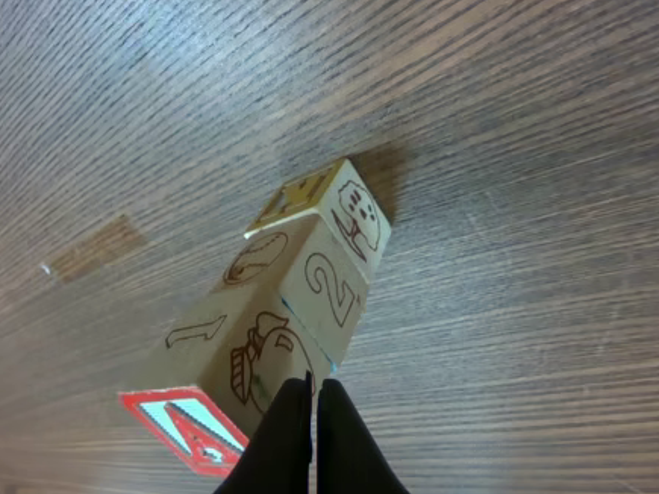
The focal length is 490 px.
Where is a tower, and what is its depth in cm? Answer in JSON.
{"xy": [287, 314], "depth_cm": 11.4}
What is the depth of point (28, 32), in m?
0.177
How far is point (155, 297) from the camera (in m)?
0.246
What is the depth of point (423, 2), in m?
0.124
